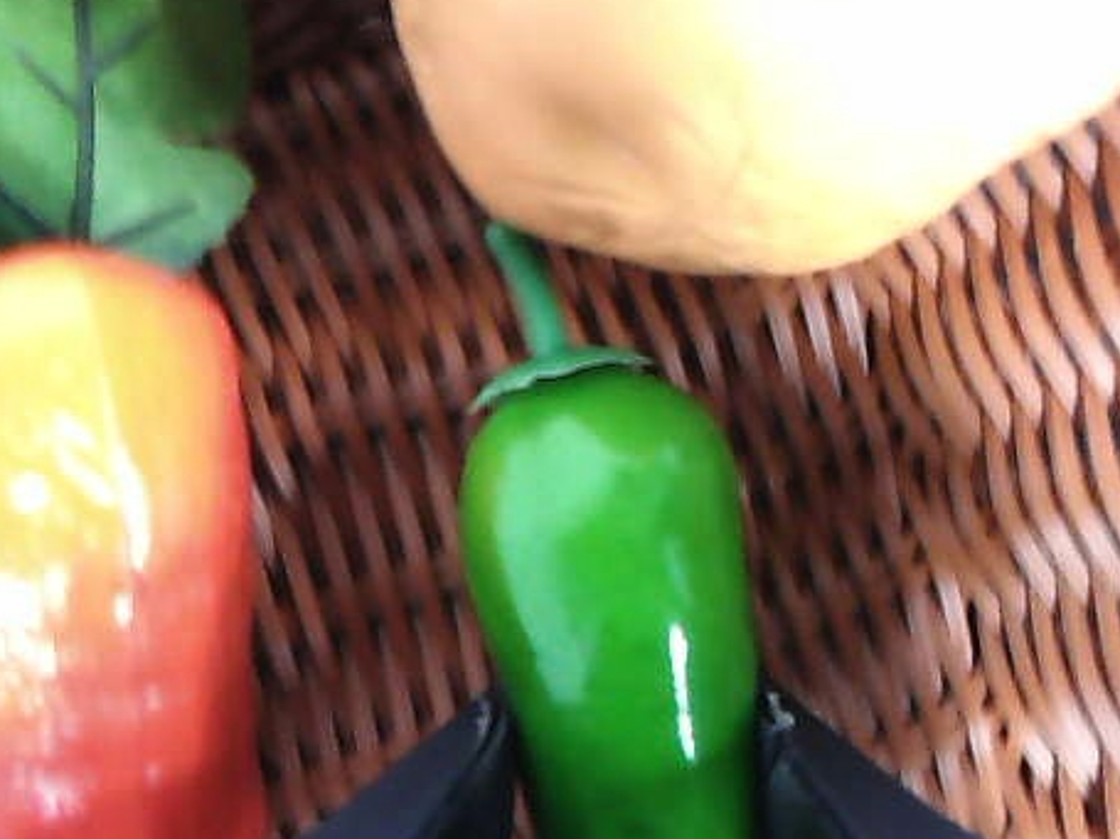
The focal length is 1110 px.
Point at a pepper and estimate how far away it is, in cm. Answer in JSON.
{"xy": [621, 719], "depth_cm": 11.2}
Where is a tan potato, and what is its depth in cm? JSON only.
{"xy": [801, 65], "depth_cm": 9.0}
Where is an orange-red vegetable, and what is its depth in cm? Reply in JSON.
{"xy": [62, 581], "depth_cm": 12.0}
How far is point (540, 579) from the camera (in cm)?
11.2
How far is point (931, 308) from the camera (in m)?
0.150
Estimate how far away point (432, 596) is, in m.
0.159
